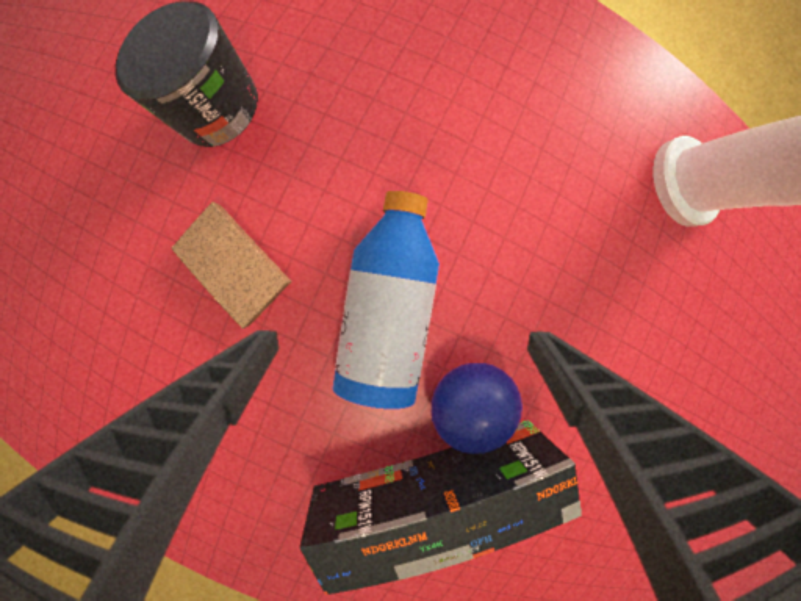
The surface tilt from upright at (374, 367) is 82 deg.
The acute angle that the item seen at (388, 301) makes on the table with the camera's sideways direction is 80 deg.
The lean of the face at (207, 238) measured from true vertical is 90 deg.
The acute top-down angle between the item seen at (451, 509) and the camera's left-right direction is 16 deg.
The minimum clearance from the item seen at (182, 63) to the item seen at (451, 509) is 29.3 centimetres.
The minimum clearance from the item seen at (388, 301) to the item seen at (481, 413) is 1.2 centimetres.
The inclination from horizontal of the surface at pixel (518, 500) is 0 deg.
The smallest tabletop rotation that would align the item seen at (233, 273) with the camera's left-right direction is 46 deg.
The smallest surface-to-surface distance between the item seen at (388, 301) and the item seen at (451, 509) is 6.1 centimetres.
